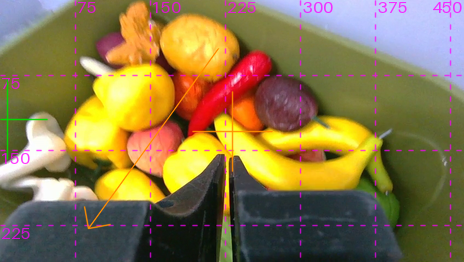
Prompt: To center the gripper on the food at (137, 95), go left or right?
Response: The answer is left.

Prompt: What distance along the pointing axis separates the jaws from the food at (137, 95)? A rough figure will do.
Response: 9 centimeters along the approach axis.

